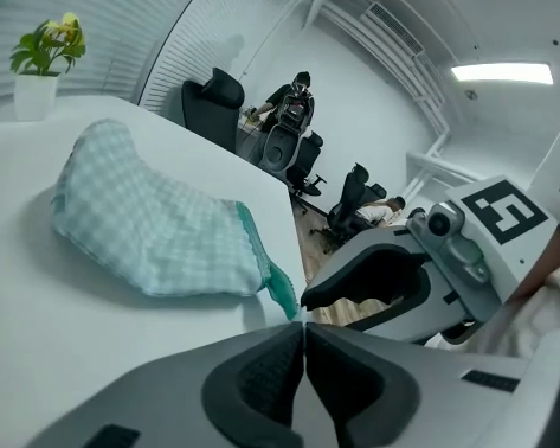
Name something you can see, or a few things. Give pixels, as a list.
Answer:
- pouch [152,226]

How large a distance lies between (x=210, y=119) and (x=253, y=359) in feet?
3.539

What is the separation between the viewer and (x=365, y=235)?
0.147m

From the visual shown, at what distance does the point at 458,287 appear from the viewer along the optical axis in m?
0.081

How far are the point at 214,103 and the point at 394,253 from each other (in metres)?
1.106

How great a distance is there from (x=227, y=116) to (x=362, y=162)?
2.582m

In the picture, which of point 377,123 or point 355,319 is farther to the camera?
point 377,123

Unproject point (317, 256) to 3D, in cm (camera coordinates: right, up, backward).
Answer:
(42.7, -36.9, -195.7)

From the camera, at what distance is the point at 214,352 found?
6.4 cm

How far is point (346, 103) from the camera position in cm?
240.2

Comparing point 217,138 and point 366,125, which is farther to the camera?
point 366,125

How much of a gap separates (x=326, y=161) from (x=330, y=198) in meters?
0.664

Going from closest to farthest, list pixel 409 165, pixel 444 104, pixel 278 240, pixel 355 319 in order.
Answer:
pixel 278 240
pixel 355 319
pixel 444 104
pixel 409 165

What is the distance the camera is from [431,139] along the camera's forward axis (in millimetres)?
2577

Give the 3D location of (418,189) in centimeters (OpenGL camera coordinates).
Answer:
(246.9, 67.8, -265.1)

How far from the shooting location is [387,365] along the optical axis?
5.0 centimetres

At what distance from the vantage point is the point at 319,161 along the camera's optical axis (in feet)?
9.322

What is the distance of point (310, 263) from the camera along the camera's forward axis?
1.761 meters
